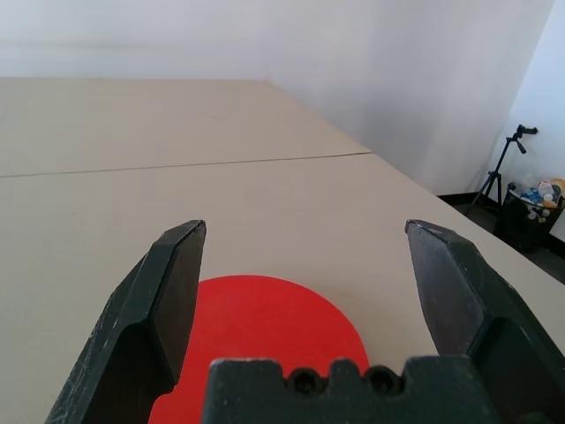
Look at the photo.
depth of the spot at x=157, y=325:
8.1 cm
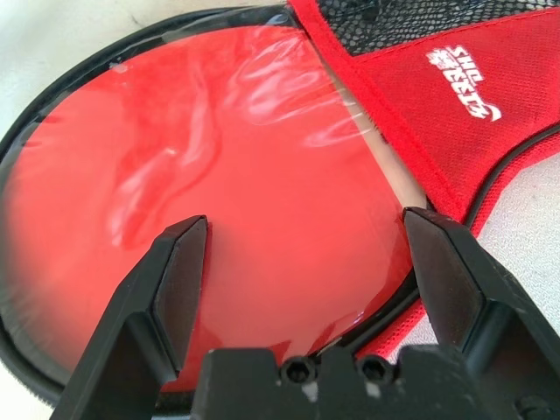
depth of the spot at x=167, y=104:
15.7 cm
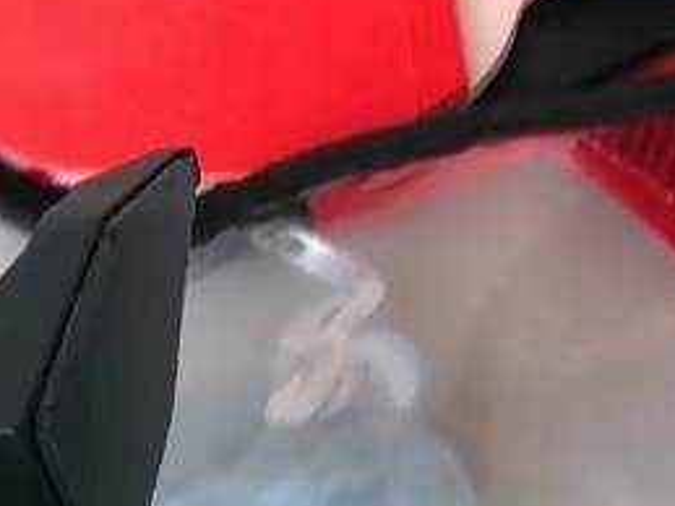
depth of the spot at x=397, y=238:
25.8 cm
